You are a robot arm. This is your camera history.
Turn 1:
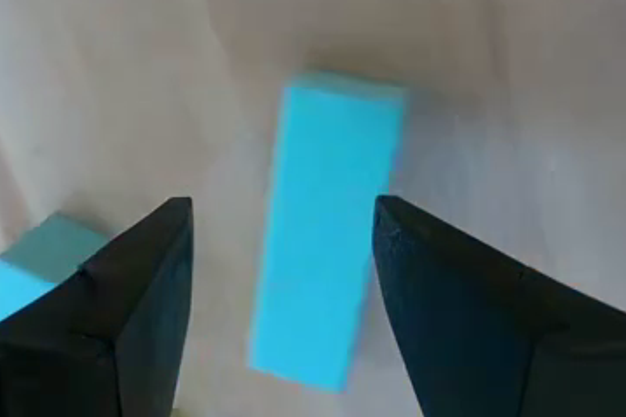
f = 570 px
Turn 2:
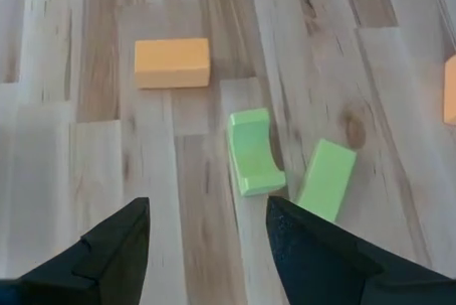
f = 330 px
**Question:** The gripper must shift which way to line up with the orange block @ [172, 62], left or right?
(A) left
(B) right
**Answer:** A

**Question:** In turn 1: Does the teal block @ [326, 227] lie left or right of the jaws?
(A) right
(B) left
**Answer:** A

